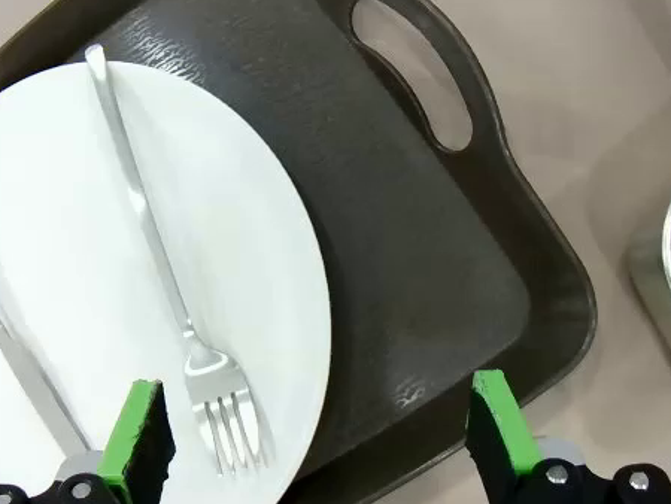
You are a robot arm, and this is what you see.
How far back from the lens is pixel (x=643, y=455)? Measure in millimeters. Close to 222 mm.
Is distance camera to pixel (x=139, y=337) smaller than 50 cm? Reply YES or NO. YES
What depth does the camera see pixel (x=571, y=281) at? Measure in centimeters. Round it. About 21 cm.
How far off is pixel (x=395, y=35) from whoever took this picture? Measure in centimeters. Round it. 25 cm from the camera.
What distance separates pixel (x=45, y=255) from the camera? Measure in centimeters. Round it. It's roughly 24 cm from the lens.
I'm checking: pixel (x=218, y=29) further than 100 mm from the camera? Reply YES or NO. YES
